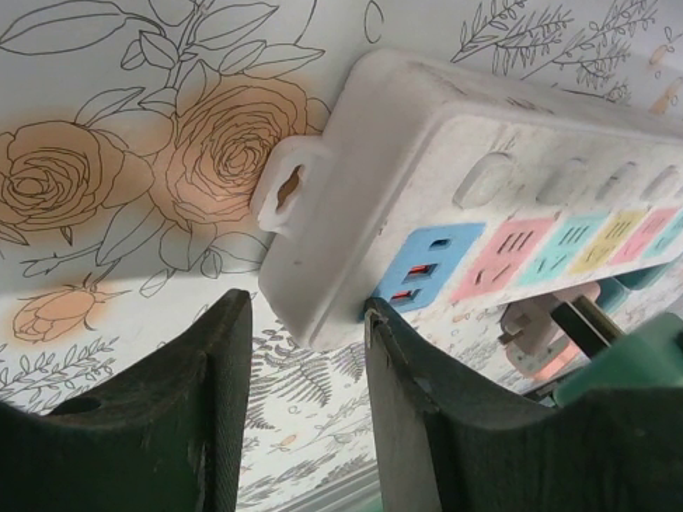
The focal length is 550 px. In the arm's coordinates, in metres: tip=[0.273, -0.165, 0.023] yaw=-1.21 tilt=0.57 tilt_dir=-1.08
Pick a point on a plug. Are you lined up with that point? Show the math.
Plug: pixel (643, 368)
Where the gripper would land: (305, 304)
Error right in the image ≈ 0.055 m
Error up in the image ≈ 0.006 m (measured in the arm's xy plane; from this camera angle, the point appears below the landing spot)
Image right, in the arm's axes = (cos(yaw), sin(yaw)) = (cos(-1.21), sin(-1.21)) = (0.353, -0.936)
Image up, in the arm's axes = (-sin(yaw), cos(yaw)) = (0.936, 0.353)
Move = error right × image right + error up × image up = 0.055 × (0.353, -0.936) + 0.006 × (0.936, 0.353) = (0.025, -0.049) m
Goal = tip + move = (0.273, -0.165) + (0.025, -0.049) = (0.298, -0.214) m
Length of the move = √(0.025² + (-0.049)²) = 0.055 m
Lined up (within 0.02 m)? 0.055 ≥ 0.02, so no
